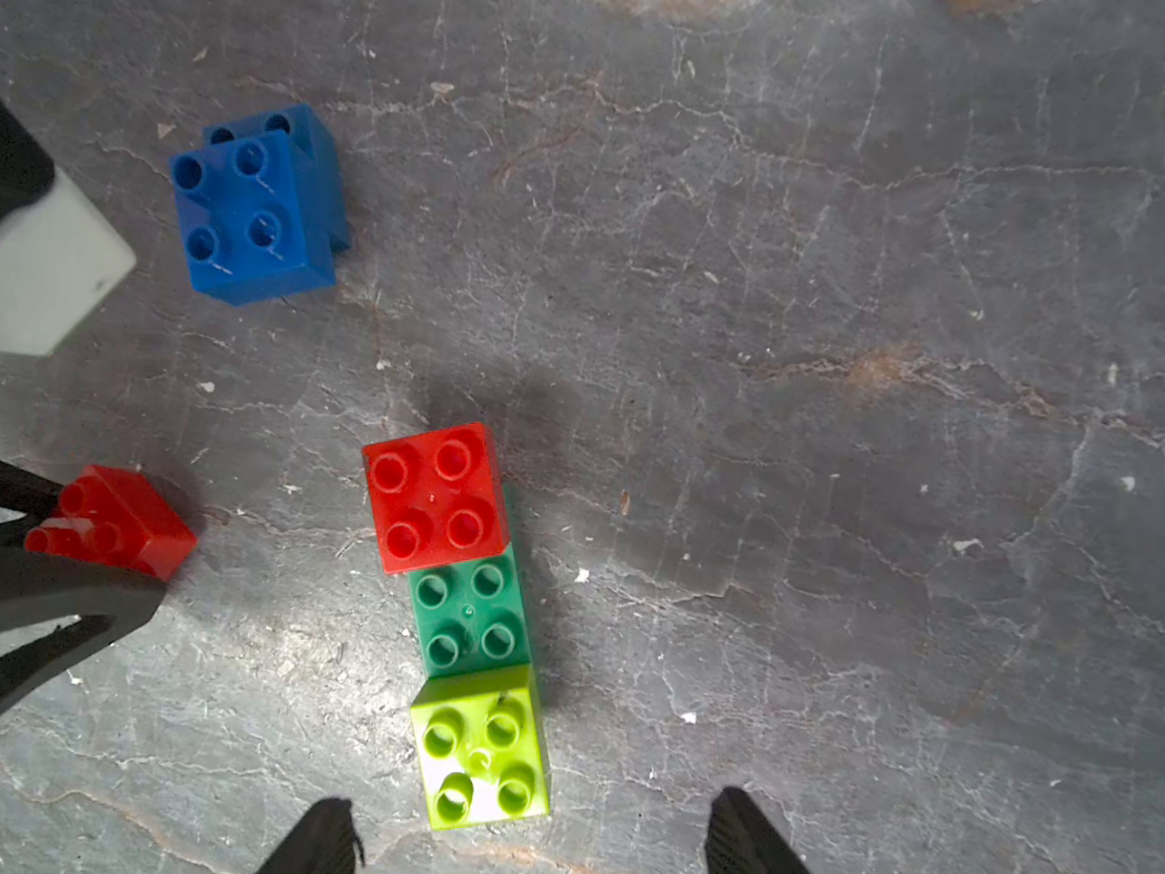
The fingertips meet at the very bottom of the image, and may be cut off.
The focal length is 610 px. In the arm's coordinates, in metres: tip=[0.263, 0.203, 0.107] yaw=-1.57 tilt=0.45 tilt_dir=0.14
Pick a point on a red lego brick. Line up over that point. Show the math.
Red lego brick: at (432, 476)
Spot straight below the gripper: (543, 711)
Offset right in the image: about -0.029 m
Offset up in the image: about 0.056 m
Image right, in the arm's axes = (cos(yaw), sin(yaw)) = (cos(-1.57), sin(-1.57)) = (0.001, -1.000)
Image up, in the arm's axes = (-sin(yaw), cos(yaw)) = (1.000, 0.001)
Move = offset right * image right + offset up * image up = -0.029 * (0.001, -1.000) + 0.056 * (1.000, 0.001) = (0.056, 0.029) m
Goal = tip + move = (0.263, 0.203) + (0.056, 0.029) = (0.319, 0.232) m
Distance to move = sqrt(0.056^2 + 0.029^2) = 0.063 m
Lined up to begin with (within 0.02 m)? 0.063 >= 0.02, so no
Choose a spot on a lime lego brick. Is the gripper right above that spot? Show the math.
Lime lego brick: at (474, 713)
Spot straight below the gripper: (543, 711)
Offset right in the image: about -0.018 m
Offset up in the image: about 0.000 m
Image right, in the arm's axes = (cos(yaw), sin(yaw)) = (cos(-1.57), sin(-1.57)) = (0.001, -1.000)
Image up, in the arm's axes = (-sin(yaw), cos(yaw)) = (1.000, 0.001)
Move = offset right * image right + offset up * image up = -0.018 * (0.001, -1.000) + 0.000 * (1.000, 0.001) = (0.000, 0.018) m
Goal = tip + move = (0.263, 0.203) + (0.000, 0.018) = (0.263, 0.221) m
Distance to move = sqrt(0.000^2 + 0.018^2) = 0.018 m
Lined up (within 0.02 m)? 0.018 < 0.02, so yes
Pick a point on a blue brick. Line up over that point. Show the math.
Blue brick: at (258, 187)
Spot straight below the gripper: (543, 711)
Offset right in the image: about -0.071 m
Offset up in the image: about 0.122 m
Image right, in the arm's axes = (cos(yaw), sin(yaw)) = (cos(-1.57), sin(-1.57)) = (0.001, -1.000)
Image up, in the arm's axes = (-sin(yaw), cos(yaw)) = (1.000, 0.001)
Move = offset right * image right + offset up * image up = -0.071 * (0.001, -1.000) + 0.122 * (1.000, 0.001) = (0.122, 0.071) m
Goal = tip + move = (0.263, 0.203) + (0.122, 0.071) = (0.385, 0.274) m
Distance to move = sqrt(0.122^2 + 0.071^2) = 0.141 m
Lined up to begin with (within 0.02 m)? 0.141 >= 0.02, so no
